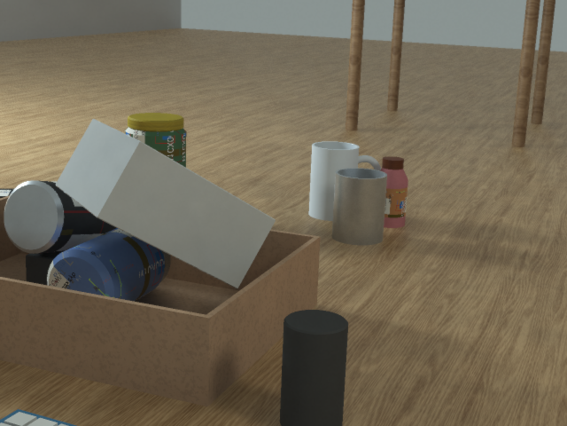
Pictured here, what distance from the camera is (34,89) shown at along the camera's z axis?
258.2cm

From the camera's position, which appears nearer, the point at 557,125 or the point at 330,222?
the point at 330,222

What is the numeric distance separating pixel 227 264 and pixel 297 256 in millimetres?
78

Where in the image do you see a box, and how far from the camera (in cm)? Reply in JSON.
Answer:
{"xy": [164, 203], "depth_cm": 78.3}

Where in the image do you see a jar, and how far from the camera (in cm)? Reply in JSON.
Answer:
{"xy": [111, 266], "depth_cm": 84.5}

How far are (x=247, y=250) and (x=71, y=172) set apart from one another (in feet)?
0.60

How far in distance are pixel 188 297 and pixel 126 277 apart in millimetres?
104

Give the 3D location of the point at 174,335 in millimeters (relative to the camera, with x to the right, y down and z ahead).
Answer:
(-86, 97, 712)

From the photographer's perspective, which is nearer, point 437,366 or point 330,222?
point 437,366

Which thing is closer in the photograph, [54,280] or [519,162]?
[54,280]

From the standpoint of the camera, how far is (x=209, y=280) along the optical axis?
0.99 m

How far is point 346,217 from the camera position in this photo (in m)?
1.17

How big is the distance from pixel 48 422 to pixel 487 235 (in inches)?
29.79

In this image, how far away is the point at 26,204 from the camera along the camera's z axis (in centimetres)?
90.8

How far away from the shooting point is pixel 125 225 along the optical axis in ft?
2.53

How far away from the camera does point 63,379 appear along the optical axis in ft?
2.47

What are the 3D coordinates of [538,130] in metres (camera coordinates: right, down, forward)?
(0.623, -0.203, 2.196)

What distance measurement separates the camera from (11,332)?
2.537 feet

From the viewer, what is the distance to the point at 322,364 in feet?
2.15
